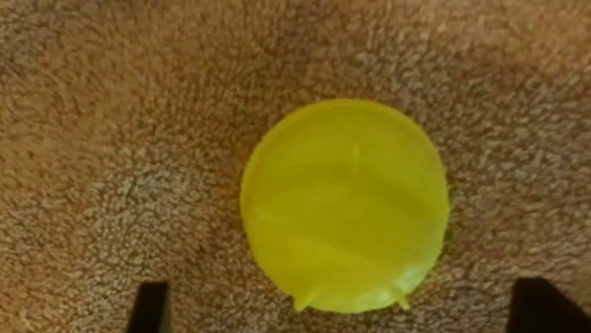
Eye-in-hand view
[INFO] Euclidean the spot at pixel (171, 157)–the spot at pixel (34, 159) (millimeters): 43
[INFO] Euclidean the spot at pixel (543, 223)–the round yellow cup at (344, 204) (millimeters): 64
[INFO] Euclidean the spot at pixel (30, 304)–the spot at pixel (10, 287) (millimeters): 9
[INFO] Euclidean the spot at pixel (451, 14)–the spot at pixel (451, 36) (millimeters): 6
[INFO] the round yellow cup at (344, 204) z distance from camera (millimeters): 174
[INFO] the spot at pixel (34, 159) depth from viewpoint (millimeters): 190
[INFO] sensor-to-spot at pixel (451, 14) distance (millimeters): 180
